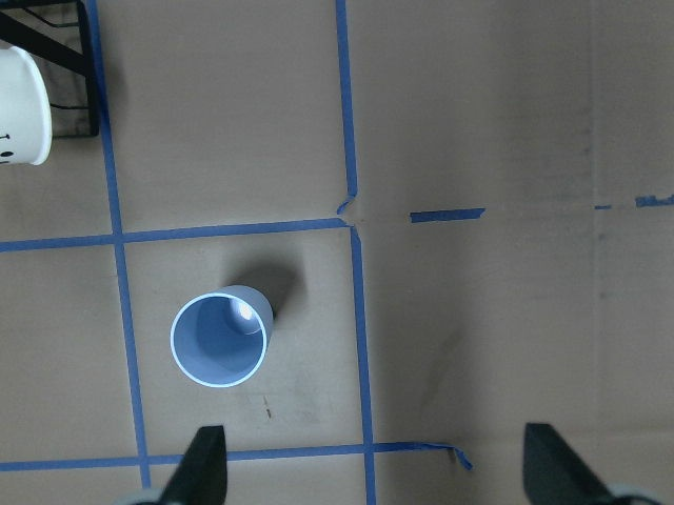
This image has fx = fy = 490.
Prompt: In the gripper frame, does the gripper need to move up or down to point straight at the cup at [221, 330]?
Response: down

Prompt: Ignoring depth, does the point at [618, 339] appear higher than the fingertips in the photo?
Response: yes

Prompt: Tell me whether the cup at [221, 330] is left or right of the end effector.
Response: left

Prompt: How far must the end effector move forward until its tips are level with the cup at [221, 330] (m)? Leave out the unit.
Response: 0.324

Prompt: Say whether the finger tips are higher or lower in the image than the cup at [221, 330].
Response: lower

